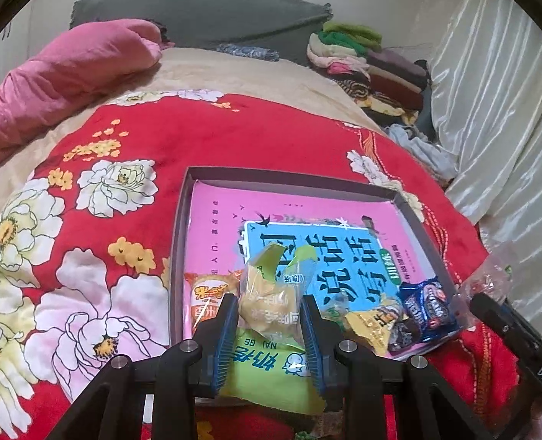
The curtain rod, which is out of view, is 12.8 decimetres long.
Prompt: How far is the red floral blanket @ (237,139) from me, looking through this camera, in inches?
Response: ~14.6 inches

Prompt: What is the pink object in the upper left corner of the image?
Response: It appears to be a pink pillow or cushion.

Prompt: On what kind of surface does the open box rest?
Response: A red and white floral bedspread.

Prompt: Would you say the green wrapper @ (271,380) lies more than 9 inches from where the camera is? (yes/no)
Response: No

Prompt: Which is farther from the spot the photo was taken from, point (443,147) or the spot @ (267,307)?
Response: Point (443,147)

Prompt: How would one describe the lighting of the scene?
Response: Bright and fairly even.

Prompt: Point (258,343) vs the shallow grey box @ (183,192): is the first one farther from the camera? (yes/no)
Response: No

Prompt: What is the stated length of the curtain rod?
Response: The curtain rod is stated to be 12.8 decimetres long.

